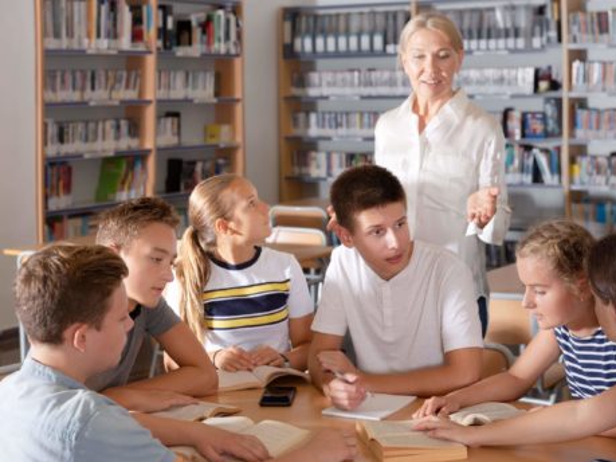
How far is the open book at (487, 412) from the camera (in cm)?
236.7
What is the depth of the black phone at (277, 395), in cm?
257.8
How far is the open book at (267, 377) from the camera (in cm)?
272.9
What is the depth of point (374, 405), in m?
2.482
